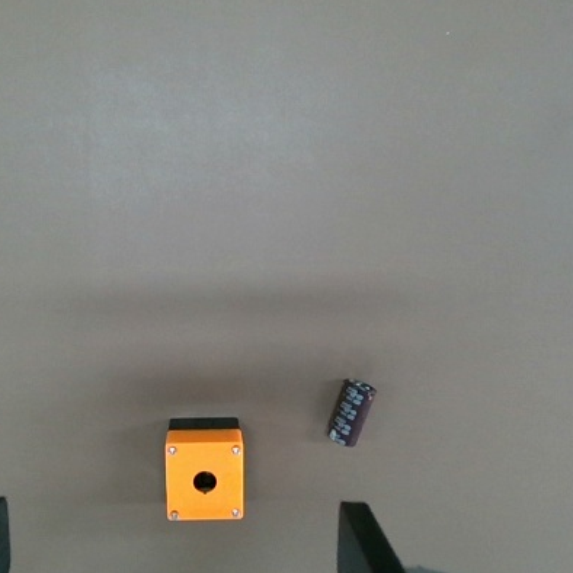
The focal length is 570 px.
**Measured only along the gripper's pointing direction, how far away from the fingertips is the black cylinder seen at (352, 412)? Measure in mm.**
380 millimeters

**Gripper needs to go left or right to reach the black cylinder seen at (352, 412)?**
Right

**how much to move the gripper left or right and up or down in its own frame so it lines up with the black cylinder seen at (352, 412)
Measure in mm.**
Right 149 millimeters and down 85 millimeters

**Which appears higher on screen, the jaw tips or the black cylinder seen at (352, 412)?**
The black cylinder seen at (352, 412)

